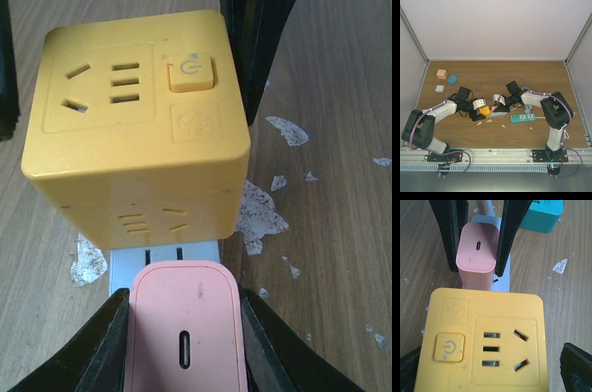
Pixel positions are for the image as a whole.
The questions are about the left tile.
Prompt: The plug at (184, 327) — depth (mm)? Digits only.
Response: 77

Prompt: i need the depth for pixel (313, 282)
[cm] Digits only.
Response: 14.7

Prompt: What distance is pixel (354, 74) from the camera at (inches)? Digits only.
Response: 8.1

